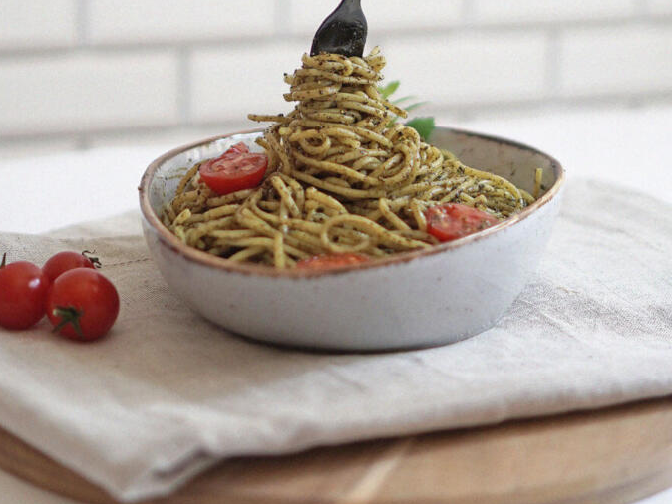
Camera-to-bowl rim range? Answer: about 74.8 centimeters
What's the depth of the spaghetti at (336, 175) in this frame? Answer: about 87.5 centimeters
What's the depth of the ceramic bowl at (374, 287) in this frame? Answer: about 75.2 centimeters
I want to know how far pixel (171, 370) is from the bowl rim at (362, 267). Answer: about 9.0 centimeters
